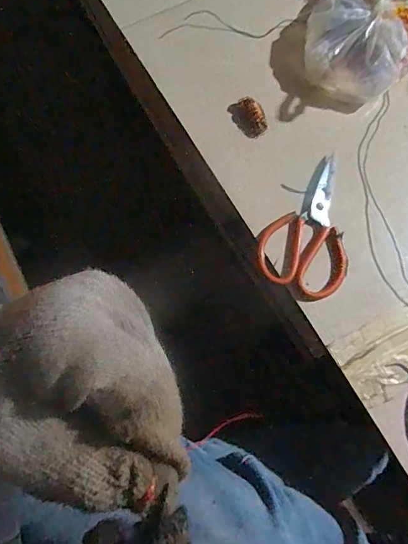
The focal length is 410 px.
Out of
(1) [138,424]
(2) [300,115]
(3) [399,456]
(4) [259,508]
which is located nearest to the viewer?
(1) [138,424]

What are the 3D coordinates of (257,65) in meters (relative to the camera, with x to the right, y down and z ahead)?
(0.077, -0.311, 0.590)

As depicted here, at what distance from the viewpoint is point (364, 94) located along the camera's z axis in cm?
57.5

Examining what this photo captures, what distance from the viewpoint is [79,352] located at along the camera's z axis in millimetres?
140

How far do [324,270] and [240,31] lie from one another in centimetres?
38.6

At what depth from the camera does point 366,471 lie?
0.76m

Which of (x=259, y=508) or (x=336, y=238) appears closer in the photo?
(x=259, y=508)

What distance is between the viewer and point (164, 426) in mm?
145

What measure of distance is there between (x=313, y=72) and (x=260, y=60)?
8.5cm

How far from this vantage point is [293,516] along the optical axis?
41.7 cm

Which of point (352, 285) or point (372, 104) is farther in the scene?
point (372, 104)

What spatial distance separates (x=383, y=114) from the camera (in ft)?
1.92

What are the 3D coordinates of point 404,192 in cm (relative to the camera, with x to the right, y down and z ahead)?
(26.0, -11.1, 56.5)

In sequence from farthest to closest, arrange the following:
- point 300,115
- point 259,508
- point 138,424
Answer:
point 300,115, point 259,508, point 138,424

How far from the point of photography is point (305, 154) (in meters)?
0.57

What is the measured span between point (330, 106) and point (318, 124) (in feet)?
0.16

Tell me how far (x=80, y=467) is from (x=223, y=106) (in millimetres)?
536

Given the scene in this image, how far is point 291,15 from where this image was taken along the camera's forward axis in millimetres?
612

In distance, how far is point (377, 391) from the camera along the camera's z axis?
1.656 ft

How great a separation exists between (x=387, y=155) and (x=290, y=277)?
22.5 cm

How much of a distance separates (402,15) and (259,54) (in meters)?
0.19

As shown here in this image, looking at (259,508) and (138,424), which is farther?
(259,508)

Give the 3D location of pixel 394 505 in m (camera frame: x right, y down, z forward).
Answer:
(0.296, 0.364, 0.744)
